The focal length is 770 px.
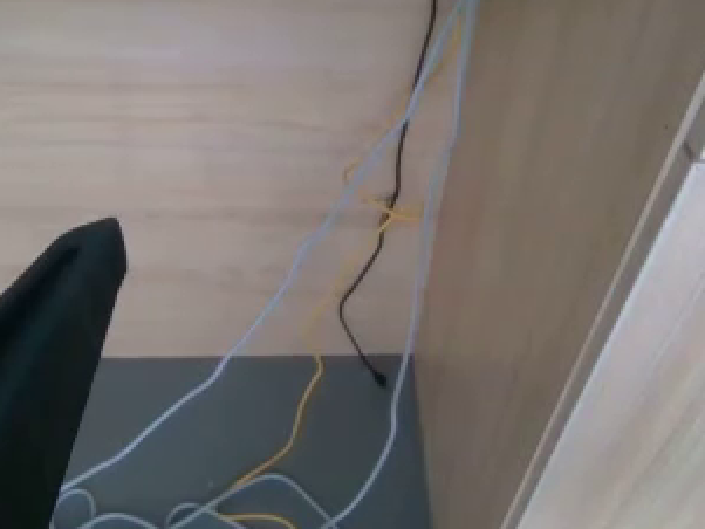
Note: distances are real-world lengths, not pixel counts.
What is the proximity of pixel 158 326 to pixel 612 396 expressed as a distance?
833mm

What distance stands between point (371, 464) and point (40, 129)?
0.642m

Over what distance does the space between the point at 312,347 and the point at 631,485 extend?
27.57 inches

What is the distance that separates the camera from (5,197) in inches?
40.89

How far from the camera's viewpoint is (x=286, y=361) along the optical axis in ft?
4.142

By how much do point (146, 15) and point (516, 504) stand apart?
63.6cm

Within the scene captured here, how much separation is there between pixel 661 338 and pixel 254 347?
854 millimetres

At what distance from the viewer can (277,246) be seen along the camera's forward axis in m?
1.113

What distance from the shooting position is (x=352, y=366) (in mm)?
1258

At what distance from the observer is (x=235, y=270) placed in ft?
3.746

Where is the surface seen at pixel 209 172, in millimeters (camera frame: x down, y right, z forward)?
(-118, -183, 1017)

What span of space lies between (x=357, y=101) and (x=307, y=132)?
7.5cm

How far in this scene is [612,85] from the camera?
0.490m

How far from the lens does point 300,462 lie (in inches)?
45.39

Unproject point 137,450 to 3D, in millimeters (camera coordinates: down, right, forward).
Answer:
(276, -316, 1160)

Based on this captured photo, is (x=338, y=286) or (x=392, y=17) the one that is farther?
(x=338, y=286)

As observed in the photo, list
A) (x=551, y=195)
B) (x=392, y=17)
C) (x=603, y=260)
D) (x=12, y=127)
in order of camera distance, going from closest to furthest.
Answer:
(x=603, y=260) → (x=551, y=195) → (x=392, y=17) → (x=12, y=127)

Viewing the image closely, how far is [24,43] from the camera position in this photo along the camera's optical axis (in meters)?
0.886

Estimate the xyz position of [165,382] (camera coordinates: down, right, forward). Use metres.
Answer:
(0.188, -0.293, 1.240)

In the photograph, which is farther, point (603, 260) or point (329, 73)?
point (329, 73)

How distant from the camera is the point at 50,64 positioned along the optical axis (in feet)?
2.962

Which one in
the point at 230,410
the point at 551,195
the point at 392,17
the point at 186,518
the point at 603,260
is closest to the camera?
the point at 603,260

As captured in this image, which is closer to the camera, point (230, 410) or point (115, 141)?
point (115, 141)
